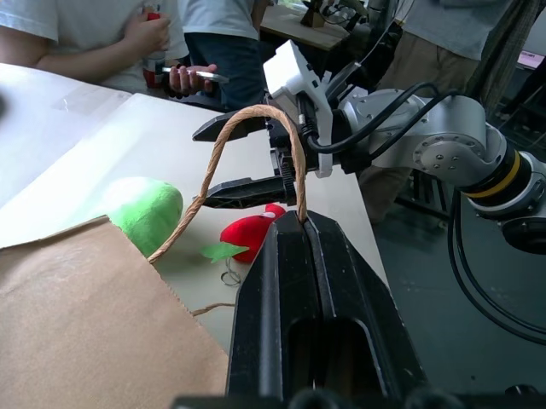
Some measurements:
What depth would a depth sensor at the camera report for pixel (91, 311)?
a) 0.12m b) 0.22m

a

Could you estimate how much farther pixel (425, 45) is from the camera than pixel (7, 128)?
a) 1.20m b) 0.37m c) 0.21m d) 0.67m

d

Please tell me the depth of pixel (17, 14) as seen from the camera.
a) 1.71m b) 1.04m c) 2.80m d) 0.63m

d

